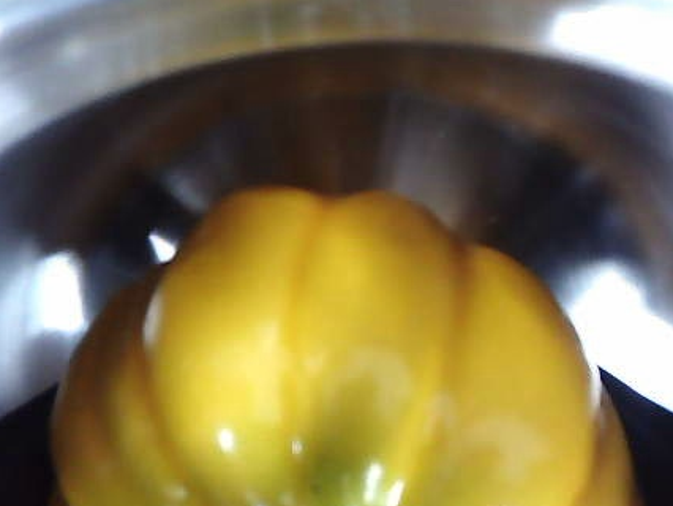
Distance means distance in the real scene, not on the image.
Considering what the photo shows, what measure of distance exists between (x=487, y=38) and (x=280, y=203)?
47mm

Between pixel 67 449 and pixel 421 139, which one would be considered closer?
pixel 67 449

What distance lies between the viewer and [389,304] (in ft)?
0.263

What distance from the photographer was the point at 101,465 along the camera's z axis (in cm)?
7.9

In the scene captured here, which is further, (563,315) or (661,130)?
(661,130)

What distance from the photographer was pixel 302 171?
12.3 cm

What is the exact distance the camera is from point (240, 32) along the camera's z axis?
0.112 m

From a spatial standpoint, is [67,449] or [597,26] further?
[597,26]

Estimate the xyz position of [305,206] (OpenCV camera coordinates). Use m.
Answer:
(-0.004, -0.006, 0.090)

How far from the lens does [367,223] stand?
87 mm

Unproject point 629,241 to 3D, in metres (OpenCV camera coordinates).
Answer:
(0.052, -0.002, 0.126)

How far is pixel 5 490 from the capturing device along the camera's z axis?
0.091m

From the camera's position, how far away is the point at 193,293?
0.270ft

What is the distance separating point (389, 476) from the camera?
0.248 feet

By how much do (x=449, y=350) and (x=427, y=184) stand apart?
0.177ft

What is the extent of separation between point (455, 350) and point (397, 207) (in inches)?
0.80

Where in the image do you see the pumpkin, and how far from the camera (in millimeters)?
(338, 405), 76 millimeters
